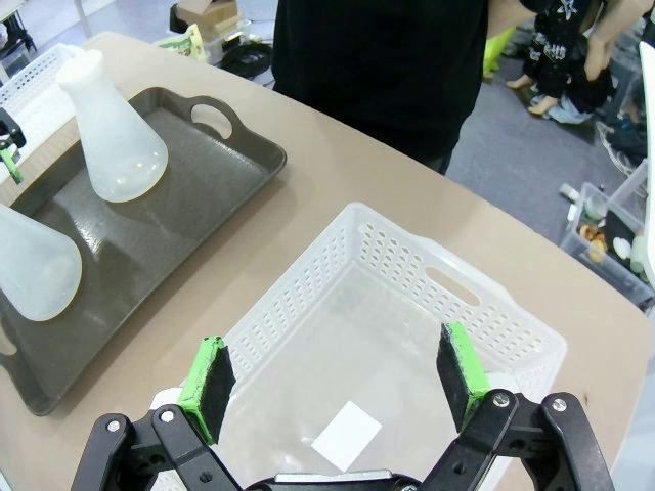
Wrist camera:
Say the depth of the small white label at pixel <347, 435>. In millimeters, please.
284

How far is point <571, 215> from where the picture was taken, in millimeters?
1354

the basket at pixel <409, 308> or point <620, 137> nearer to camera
basket at pixel <409, 308>

